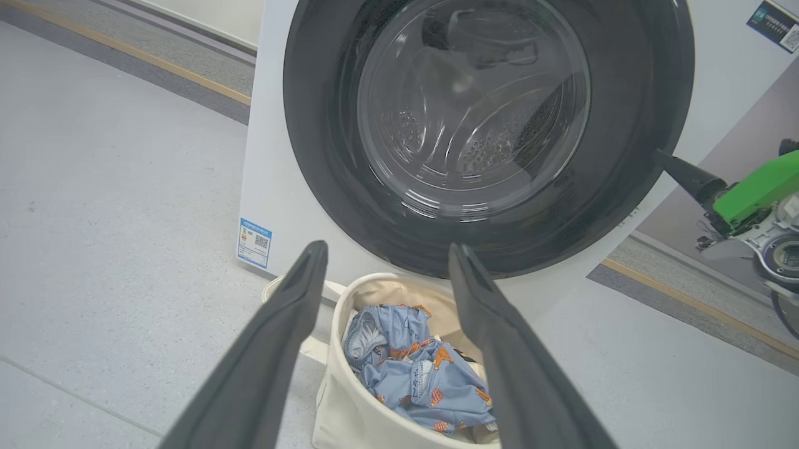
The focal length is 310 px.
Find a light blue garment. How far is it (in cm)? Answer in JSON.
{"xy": [426, 384], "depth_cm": 41.3}
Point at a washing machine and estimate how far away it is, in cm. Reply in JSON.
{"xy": [464, 120], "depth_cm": 42.5}
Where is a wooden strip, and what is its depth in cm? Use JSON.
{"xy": [67, 25], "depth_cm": 124.2}
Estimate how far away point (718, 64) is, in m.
0.312
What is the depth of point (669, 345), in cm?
96.7
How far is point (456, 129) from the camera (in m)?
0.434
